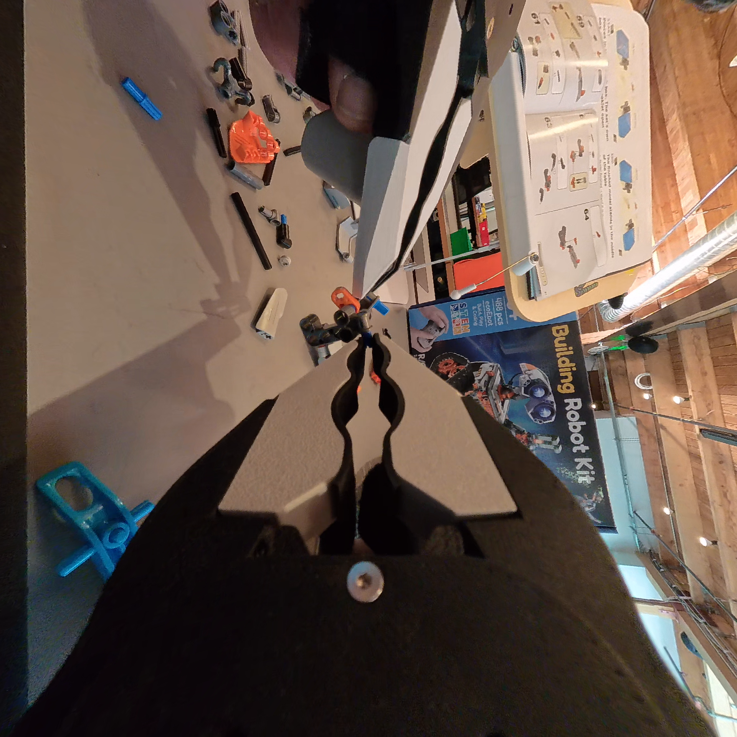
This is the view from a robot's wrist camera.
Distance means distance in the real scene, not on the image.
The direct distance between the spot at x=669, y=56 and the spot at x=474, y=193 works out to 9ft.
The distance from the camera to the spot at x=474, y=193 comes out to 13ft.
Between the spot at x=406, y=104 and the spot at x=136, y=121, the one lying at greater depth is the spot at x=136, y=121.
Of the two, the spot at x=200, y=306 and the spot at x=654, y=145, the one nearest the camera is the spot at x=200, y=306.
